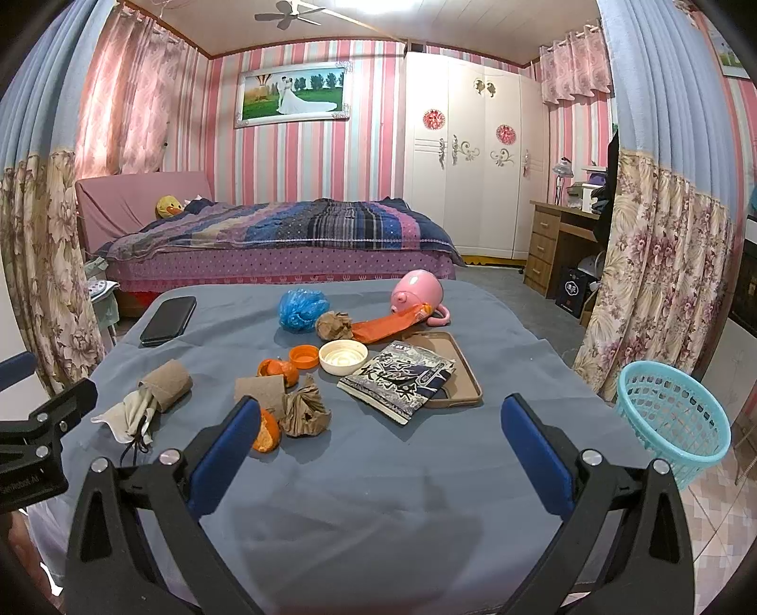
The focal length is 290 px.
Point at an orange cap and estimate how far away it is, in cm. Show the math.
Position in the image: (303, 356)
Edge pixels: (288, 357), (319, 357)
Apparent size = 319 − 288 = 31 px
True size ≈ 4.0 cm
Distance from the camera = focal length × true size / apparent size = 290 × 4.0 / 31 = 37.4 cm
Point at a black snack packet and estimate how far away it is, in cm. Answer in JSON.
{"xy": [397, 381], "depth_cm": 29.6}
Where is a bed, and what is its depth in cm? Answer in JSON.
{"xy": [283, 236], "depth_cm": 128.4}
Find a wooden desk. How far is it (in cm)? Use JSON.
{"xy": [553, 245], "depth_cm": 189.7}
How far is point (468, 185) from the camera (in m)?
2.498
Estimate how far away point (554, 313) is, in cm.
177.7
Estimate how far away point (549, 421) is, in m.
0.265
